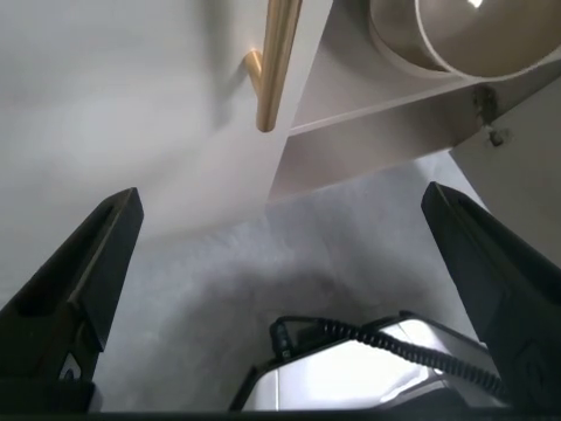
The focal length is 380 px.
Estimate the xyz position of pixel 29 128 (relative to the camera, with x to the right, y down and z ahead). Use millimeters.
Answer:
(-113, -37, 166)

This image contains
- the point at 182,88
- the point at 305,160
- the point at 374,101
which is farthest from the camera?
the point at 305,160

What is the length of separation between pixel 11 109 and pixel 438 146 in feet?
2.095

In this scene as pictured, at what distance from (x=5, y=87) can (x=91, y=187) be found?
134mm

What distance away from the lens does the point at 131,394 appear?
0.649 metres

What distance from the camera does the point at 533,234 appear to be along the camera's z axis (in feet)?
1.926

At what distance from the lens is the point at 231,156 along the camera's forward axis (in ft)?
0.990

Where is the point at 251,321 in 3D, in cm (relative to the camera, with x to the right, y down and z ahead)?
(-5.5, 20.2, 70.0)

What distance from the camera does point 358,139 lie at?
2.113 ft

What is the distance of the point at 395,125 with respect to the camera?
25.89 inches

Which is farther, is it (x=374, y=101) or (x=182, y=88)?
(x=374, y=101)

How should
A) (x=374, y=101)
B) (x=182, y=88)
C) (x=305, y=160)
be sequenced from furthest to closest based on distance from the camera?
(x=305, y=160) → (x=374, y=101) → (x=182, y=88)

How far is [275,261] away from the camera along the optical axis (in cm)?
72.1

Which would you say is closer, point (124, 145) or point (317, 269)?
point (124, 145)

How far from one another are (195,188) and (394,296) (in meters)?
0.522

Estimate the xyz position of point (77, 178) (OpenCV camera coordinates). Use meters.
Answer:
(-0.131, -0.021, 0.238)

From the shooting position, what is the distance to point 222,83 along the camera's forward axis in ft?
0.640

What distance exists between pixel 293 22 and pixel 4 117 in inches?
4.89

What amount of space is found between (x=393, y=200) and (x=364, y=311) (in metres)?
0.223

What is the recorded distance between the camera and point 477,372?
1.669 feet

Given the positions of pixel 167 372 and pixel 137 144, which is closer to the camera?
pixel 137 144

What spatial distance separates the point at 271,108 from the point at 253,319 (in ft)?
1.878

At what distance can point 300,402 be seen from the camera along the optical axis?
48.4 cm
